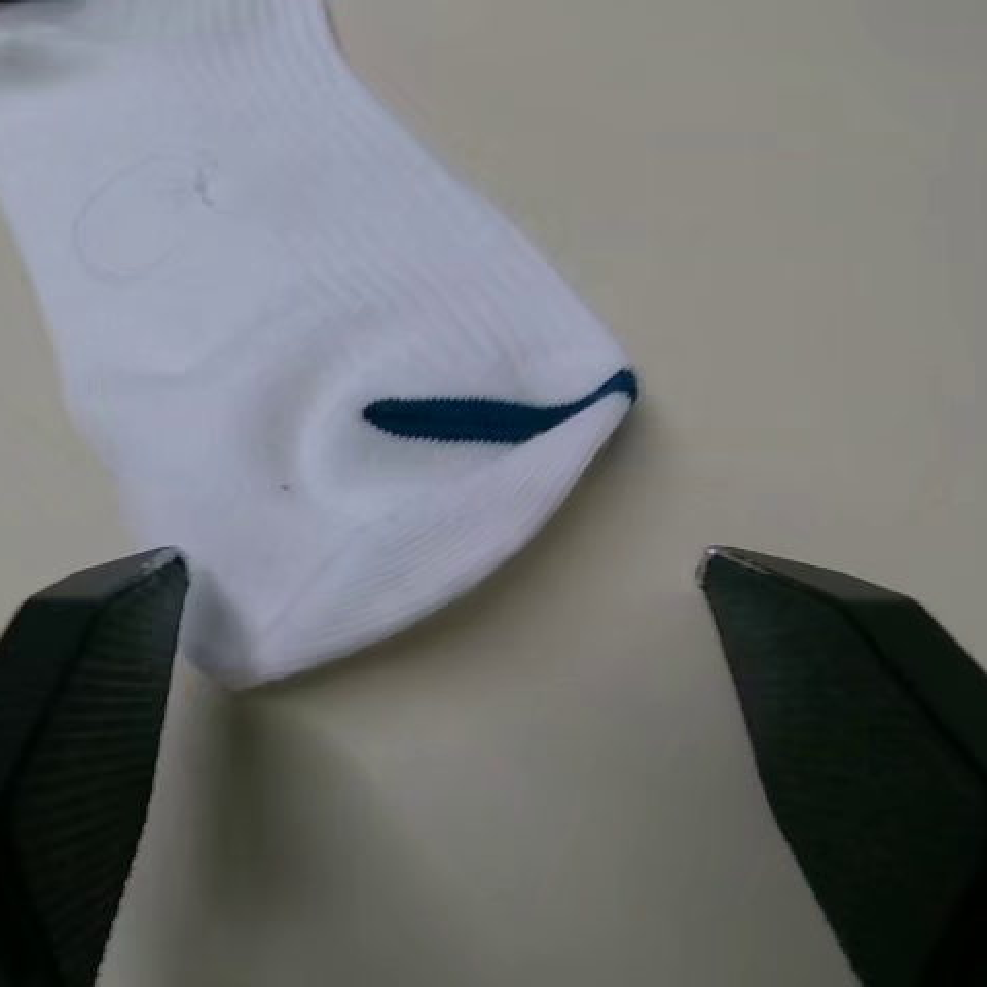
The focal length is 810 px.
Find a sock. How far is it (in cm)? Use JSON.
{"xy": [338, 389], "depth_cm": 12.2}
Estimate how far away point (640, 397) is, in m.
0.122
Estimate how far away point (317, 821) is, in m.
0.097
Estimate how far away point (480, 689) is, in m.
0.101
